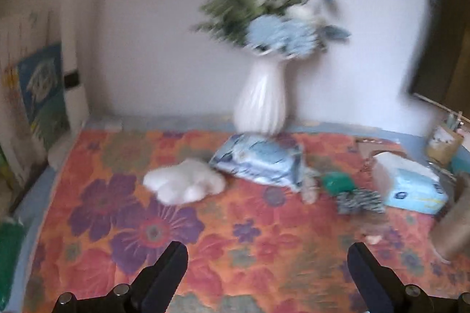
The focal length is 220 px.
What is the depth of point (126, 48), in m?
0.300
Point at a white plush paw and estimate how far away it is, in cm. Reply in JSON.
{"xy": [184, 182], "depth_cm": 23.6}
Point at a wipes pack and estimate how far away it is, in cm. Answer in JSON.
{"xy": [259, 161], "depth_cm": 29.4}
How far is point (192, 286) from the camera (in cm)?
19.0
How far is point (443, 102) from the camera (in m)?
0.428
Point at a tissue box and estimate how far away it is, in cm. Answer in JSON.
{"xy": [411, 186], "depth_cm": 29.2}
